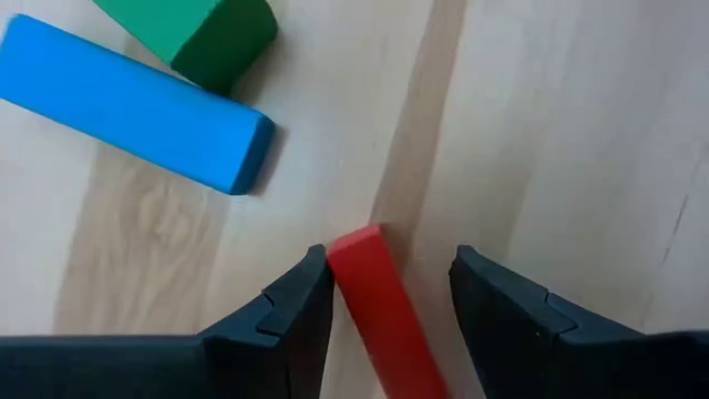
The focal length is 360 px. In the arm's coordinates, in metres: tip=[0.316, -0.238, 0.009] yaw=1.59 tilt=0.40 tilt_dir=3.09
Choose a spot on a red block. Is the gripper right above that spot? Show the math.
Red block: pixel (382, 310)
Where the gripper would land: (391, 265)
Gap right in the picture ≈ -0.004 m
Gap up in the picture ≈ -0.009 m
Picture right, in the arm's axes = (cos(yaw), sin(yaw)) = (cos(1.59), sin(1.59)) = (-0.019, 1.000)
Picture up, in the arm's axes = (-sin(yaw), cos(yaw)) = (-1.000, -0.019)
Move = gap right × picture right + gap up × picture up = -0.004 × (-0.019, 1.000) + (-0.009) × (-1.000, -0.019) = (0.009, -0.004) m
Target = tip + move = (0.316, -0.238) + (0.009, -0.004) = (0.325, -0.242) m
Distance to move = √(0.009² + (-0.004)²) = 0.010 m
Lined up (within 0.02 m)? 0.010 < 0.02, so yes
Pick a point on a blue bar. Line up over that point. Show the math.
Blue bar: pixel (134, 101)
Where the gripper would land: (391, 265)
Gap right in the picture ≈ -0.070 m
Gap up in the picture ≈ 0.046 m
Picture right, in the arm's axes = (cos(yaw), sin(yaw)) = (cos(1.59), sin(1.59)) = (-0.019, 1.000)
Picture up, in the arm's axes = (-sin(yaw), cos(yaw)) = (-1.000, -0.019)
Move = gap right × picture right + gap up × picture up = -0.070 × (-0.019, 1.000) + 0.046 × (-1.000, -0.019) = (-0.045, -0.071) m
Target = tip + move = (0.316, -0.238) + (-0.045, -0.071) = (0.271, -0.309) m
Distance to move = √((-0.045)² + (-0.071)²) = 0.084 m
Lined up already (within 0.02 m)? 0.084 ≥ 0.02, so no
